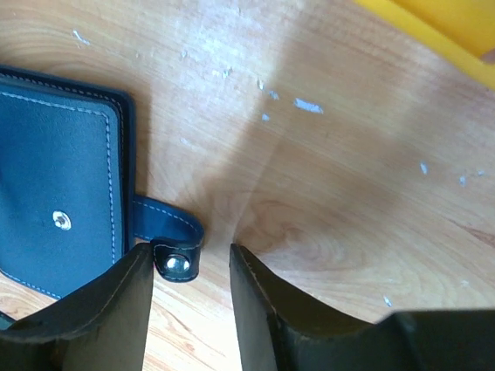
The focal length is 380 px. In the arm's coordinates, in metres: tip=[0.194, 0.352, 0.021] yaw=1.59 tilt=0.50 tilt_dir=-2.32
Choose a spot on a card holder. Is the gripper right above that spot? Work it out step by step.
Card holder: pixel (45, 124)
Spot straight below the gripper: (180, 252)
Offset right in the image: about -0.047 m
Offset up in the image: about 0.050 m
Image right, in the arm's axes = (cos(yaw), sin(yaw)) = (cos(1.59), sin(1.59)) = (-0.019, 1.000)
Image up, in the arm's axes = (-sin(yaw), cos(yaw)) = (-1.000, -0.019)
Move = offset right * image right + offset up * image up = -0.047 * (-0.019, 1.000) + 0.050 * (-1.000, -0.019) = (-0.049, -0.048) m
Target = tip + move = (0.194, 0.352) + (-0.049, -0.048) = (0.145, 0.304) m
Distance to move = sqrt((-0.049)^2 + (-0.048)^2) = 0.069 m
Lined up (within 0.02 m)? 0.069 >= 0.02, so no
